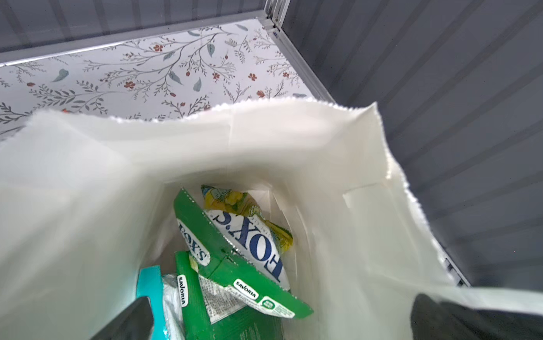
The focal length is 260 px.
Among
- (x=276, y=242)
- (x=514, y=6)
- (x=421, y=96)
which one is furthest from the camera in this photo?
(x=421, y=96)

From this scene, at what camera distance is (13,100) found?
37.0cm

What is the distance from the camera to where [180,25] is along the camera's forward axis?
512 millimetres

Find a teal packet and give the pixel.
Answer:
(160, 335)

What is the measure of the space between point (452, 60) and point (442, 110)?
0.246 feet

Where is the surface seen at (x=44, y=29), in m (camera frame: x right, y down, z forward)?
(-0.356, -0.207, 0.419)

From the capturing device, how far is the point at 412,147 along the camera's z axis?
0.50 metres

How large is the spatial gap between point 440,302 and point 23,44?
602 mm

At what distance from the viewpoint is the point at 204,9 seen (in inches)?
21.55

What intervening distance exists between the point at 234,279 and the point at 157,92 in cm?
35.3

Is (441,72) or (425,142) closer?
(441,72)

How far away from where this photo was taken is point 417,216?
0.10 metres

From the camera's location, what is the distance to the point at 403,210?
0.10 m

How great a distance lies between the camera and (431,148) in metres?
0.47

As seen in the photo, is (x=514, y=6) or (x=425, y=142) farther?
(x=425, y=142)

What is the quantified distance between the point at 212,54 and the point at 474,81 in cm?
44.3

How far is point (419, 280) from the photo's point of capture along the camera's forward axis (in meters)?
0.10

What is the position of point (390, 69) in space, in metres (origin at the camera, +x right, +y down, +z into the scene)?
(0.221, -0.173, 0.469)

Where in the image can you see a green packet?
[235, 331]
